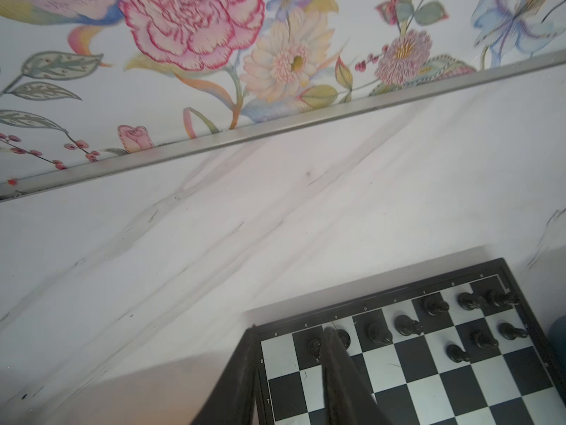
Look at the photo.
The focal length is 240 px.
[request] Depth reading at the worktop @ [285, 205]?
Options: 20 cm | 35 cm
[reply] 35 cm
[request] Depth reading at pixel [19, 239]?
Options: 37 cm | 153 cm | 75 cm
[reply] 37 cm
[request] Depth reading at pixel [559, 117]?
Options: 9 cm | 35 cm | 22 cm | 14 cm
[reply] 35 cm
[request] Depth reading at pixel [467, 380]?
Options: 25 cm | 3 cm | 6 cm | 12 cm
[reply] 25 cm
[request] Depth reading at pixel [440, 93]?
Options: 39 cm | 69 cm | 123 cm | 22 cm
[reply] 39 cm
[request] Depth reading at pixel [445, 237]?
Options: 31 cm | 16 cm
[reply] 31 cm
